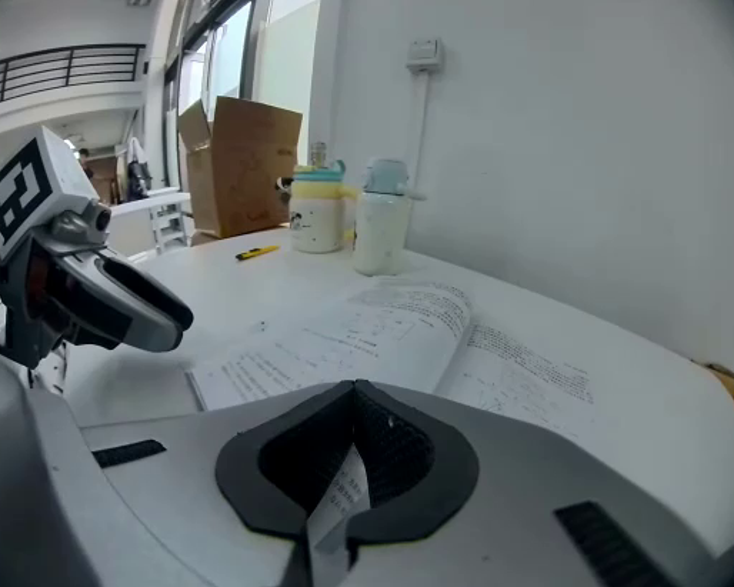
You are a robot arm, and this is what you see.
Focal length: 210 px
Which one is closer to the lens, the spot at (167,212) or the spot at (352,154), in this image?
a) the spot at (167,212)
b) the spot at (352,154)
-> b
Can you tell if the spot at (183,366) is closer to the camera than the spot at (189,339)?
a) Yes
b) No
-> a
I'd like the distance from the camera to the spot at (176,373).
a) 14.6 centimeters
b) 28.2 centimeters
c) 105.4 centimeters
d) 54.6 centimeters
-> a
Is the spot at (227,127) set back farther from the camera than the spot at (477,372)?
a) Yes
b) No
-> a
